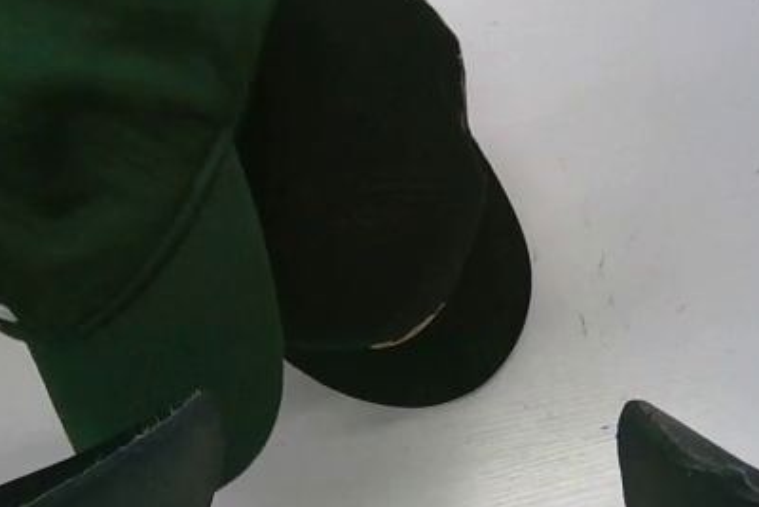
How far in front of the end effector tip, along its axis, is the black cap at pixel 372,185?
About 157 mm.
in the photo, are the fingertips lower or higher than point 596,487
Higher.
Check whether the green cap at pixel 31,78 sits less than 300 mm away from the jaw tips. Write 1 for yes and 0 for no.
1
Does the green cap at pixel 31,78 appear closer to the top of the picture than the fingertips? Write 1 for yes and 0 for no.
1.
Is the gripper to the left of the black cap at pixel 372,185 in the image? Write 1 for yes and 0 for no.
0
